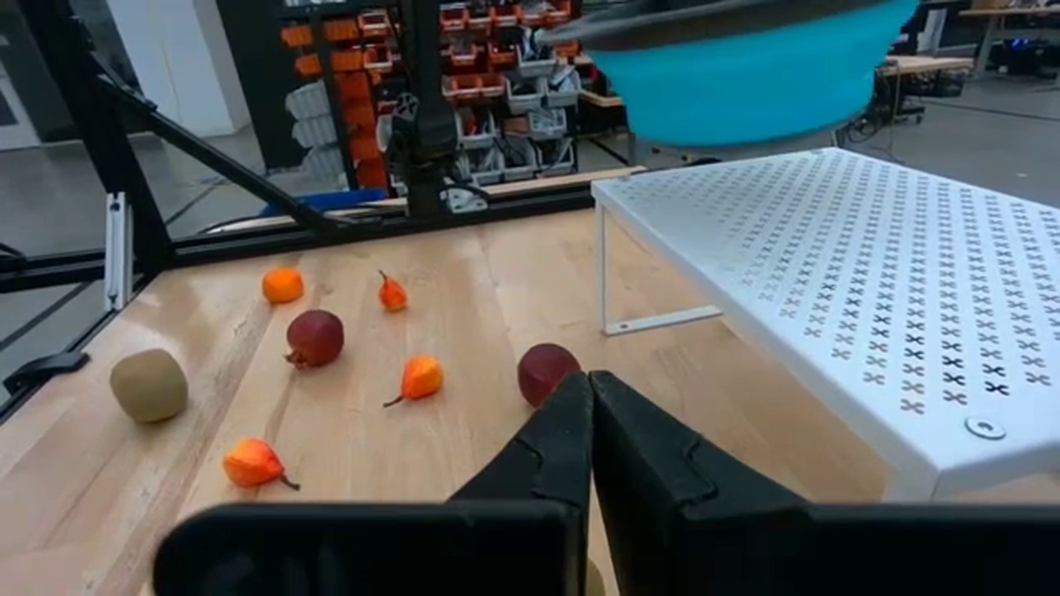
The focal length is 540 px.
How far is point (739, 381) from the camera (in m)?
0.408
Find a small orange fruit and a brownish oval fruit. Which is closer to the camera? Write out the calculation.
Small orange fruit: pixel (282, 282), depth ≈ 58.7 cm
Brownish oval fruit: pixel (547, 363), depth ≈ 38.3 cm
Comparison: 38.3 < 58.7
Closer: brownish oval fruit
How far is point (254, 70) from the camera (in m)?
3.582
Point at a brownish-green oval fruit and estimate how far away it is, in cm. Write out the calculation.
Pixel: (149, 381)
Edges: (138, 352), (161, 420)
Span in the image = √((161 - 138)² + (420 - 352)²) = 72 px
True span ≈ 5.7 cm
Depth = focal length × true span / span in the image = 540 × 5.7 / 72 = 42.8 cm
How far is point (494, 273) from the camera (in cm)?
61.6
